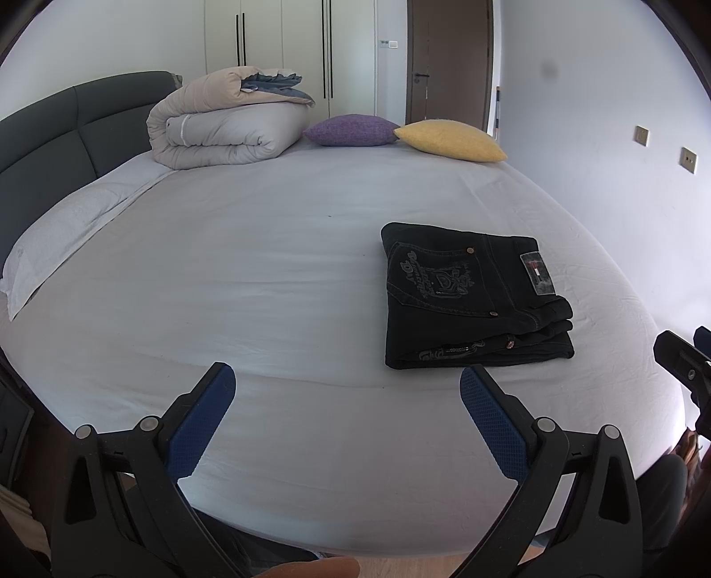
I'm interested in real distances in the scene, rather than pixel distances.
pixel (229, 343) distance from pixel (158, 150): 66.0 in.
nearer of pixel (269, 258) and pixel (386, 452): Pixel (386, 452).
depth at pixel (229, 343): 15.2 in.
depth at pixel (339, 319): 16.8 in.
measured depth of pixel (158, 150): 49.6 in.
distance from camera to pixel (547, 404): 11.5 in.
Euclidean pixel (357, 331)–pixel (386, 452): 7.3 in.
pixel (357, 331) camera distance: 16.0 in.
